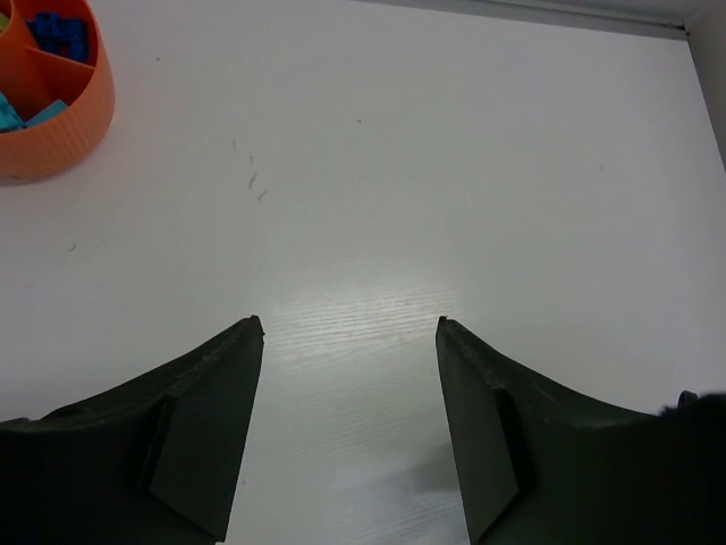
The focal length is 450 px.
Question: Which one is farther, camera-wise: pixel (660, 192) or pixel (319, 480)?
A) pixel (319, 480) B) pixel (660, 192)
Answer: B)

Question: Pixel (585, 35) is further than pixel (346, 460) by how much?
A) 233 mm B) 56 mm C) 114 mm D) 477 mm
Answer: A)

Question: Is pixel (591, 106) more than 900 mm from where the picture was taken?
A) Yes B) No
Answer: B)

